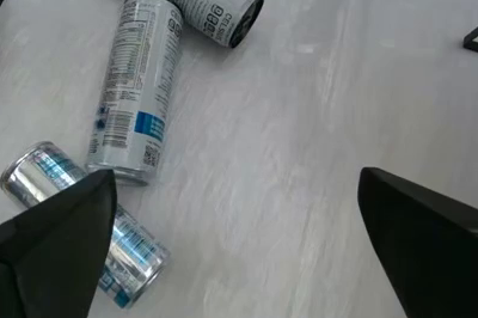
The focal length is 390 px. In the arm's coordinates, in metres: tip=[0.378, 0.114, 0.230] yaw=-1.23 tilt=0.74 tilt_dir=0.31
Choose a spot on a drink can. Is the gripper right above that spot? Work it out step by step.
Drink can: at (42, 172)
Where the gripper would land: (202, 253)
Gap right in the image ~ -0.124 m
Gap up in the image ~ 0.054 m
Image right, in the arm's axes = (cos(yaw), sin(yaw)) = (cos(-1.23), sin(-1.23)) = (0.334, -0.942)
Image up, in the arm's axes = (-sin(yaw), cos(yaw)) = (0.942, 0.334)
Move = gap right * image right + gap up * image up = -0.124 * (0.334, -0.942) + 0.054 * (0.942, 0.334) = (0.009, 0.135) m
Goal = tip + move = (0.378, 0.114) + (0.009, 0.135) = (0.387, 0.249) m
Distance to move = sqrt(0.009**2 + 0.135**2) = 0.135 m
Lined up (within 0.02 m)? 0.135 >= 0.02, so no
